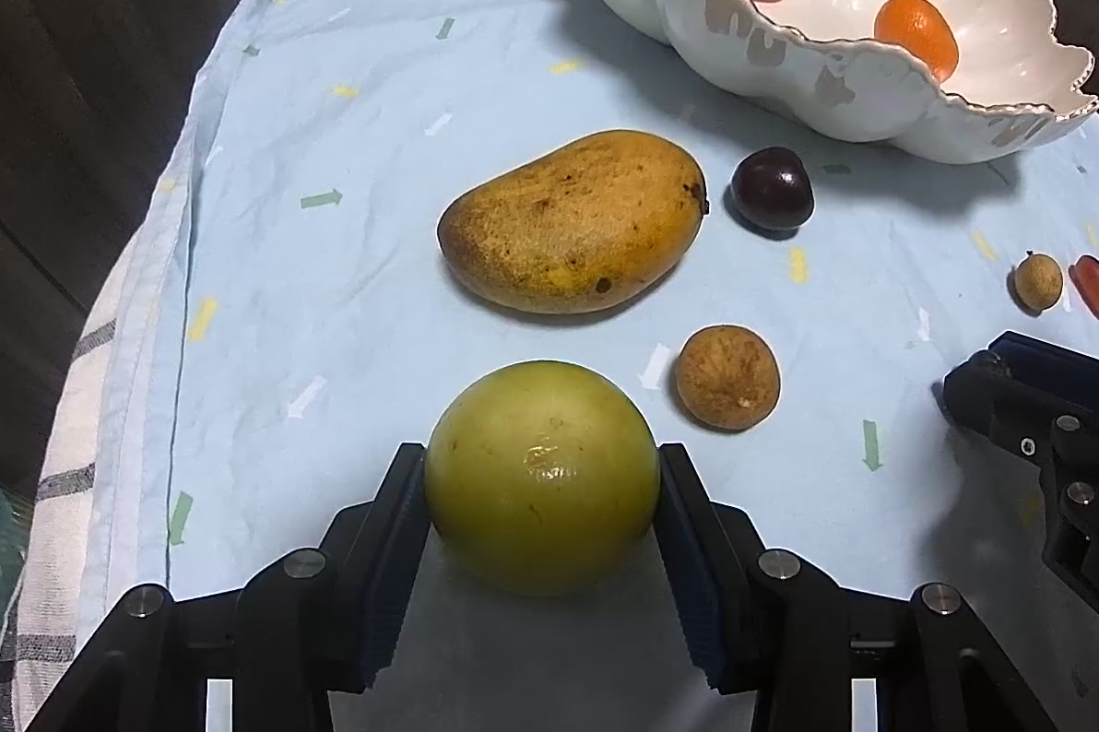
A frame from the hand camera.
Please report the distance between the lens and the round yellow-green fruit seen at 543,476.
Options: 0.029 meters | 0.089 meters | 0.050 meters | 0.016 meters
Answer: 0.089 meters
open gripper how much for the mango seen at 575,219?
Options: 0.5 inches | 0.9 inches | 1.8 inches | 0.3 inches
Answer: 1.8 inches
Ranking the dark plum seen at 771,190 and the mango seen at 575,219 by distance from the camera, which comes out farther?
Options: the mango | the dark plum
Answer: the dark plum
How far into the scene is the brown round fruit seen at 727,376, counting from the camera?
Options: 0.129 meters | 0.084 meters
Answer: 0.129 meters
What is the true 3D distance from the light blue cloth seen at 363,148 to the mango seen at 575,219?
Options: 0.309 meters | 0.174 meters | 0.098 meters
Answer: 0.098 meters
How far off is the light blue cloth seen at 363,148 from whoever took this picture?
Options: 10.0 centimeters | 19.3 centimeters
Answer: 19.3 centimeters
